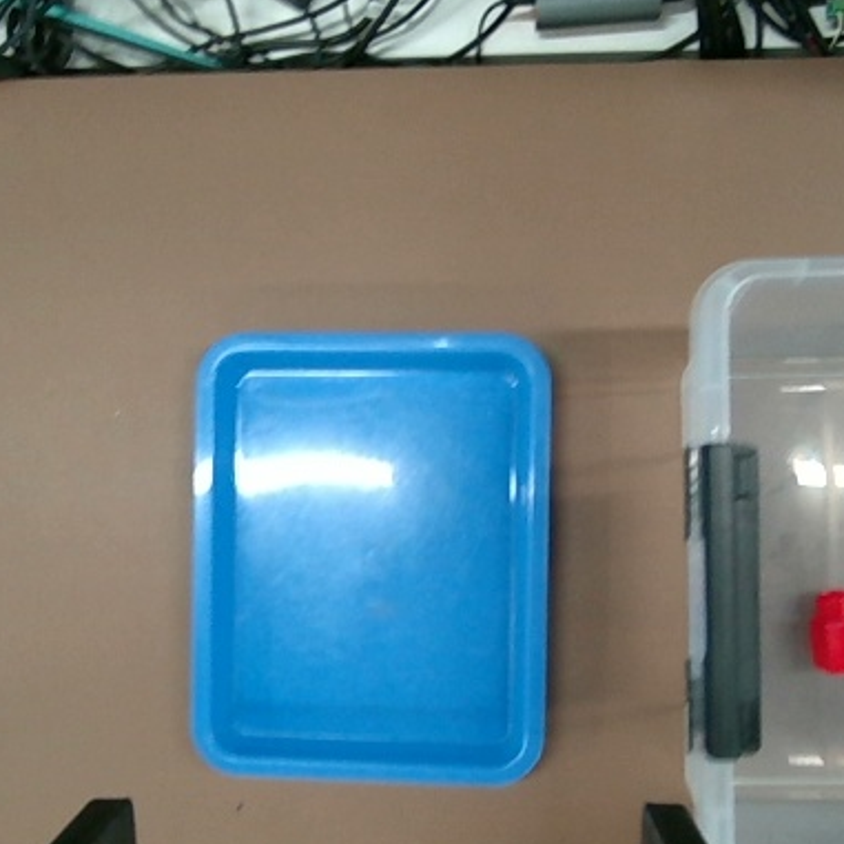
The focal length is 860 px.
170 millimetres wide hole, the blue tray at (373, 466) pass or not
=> No.
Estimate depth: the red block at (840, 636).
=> The red block at (840, 636) sits about 60.7 centimetres away.
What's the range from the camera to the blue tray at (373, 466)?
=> Close to 66.1 centimetres.
